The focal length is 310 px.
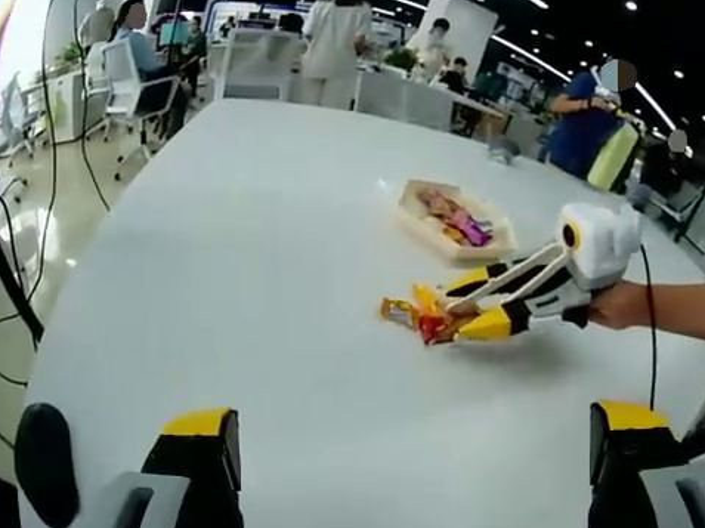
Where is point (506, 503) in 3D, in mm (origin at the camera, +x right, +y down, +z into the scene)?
(111, 193, 172)

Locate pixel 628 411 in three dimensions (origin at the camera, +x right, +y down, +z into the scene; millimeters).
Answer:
(93, 53, 68)

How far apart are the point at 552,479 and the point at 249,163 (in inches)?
24.51

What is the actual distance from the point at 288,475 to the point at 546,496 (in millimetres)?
213

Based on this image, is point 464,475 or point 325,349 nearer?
point 464,475

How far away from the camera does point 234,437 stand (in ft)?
0.31

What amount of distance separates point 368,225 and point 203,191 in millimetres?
259

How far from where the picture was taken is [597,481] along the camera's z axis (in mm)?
54

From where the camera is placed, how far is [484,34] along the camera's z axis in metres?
4.09

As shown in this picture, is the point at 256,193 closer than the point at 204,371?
No

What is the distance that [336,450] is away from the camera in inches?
7.96

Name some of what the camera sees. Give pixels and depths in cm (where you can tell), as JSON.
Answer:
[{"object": "tray", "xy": [416, 212]}, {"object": "bare white table", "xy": [253, 238], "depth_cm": 37.0}]

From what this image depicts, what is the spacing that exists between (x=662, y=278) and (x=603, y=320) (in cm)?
76.2

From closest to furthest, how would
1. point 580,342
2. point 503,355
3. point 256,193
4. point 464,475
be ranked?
point 464,475, point 503,355, point 580,342, point 256,193

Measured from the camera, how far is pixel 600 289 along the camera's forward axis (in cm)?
23.5

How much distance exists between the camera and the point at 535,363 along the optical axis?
0.30m

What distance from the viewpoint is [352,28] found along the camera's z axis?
176.2 cm

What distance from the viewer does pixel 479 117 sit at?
144.47 inches
